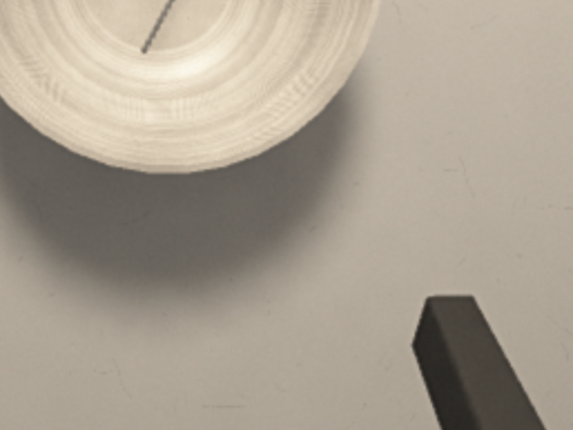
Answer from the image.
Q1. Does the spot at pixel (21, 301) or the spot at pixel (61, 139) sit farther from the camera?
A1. the spot at pixel (21, 301)

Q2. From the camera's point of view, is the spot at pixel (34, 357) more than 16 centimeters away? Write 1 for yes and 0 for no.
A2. 1

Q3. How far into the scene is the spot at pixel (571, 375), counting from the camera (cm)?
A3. approx. 42.0 centimeters

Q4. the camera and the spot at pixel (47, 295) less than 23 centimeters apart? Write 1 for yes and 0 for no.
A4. 0

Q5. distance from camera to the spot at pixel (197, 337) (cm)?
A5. approx. 35.5 centimeters

